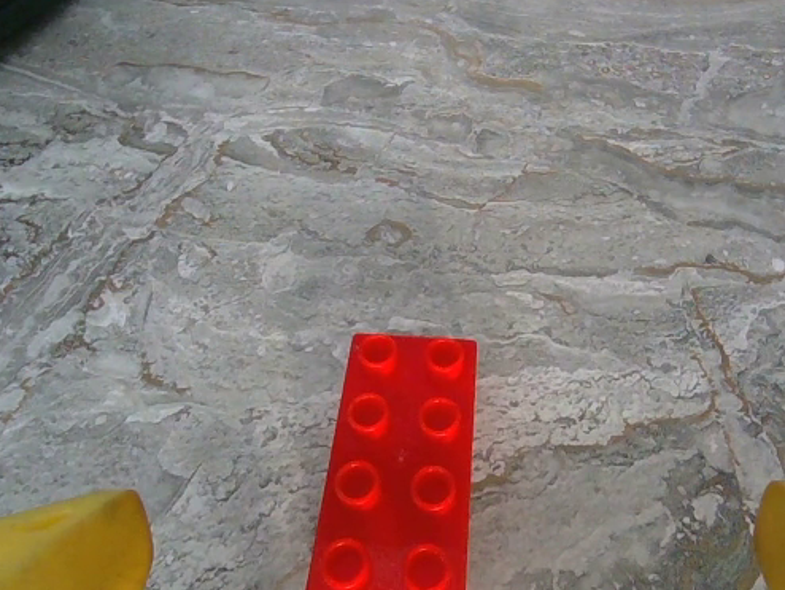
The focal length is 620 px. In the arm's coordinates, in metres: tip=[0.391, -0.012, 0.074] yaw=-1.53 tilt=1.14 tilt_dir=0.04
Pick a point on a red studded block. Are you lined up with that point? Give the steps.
Red studded block: pixel (394, 484)
Going straight down, the gripper lands at: (454, 579)
Error right in the picture: about -0.012 m
Error up in the picture: about 0.019 m
Picture right, in the arm's axes = (cos(yaw), sin(yaw)) = (cos(-1.53), sin(-1.53)) = (0.041, -0.999)
Picture up, in the arm's axes = (-sin(yaw), cos(yaw)) = (0.999, 0.041)
Move = error right * picture right + error up * picture up = -0.012 * (0.041, -0.999) + 0.019 * (0.999, 0.041) = (0.018, 0.013) m
New position = tip + move = (0.391, -0.012) + (0.018, 0.013) = (0.409, 0.001) m
Distance to move = sqrt(0.018^2 + 0.013^2) = 0.022 m
Lined up (within 0.02 m)? 0.022 >= 0.02, so no
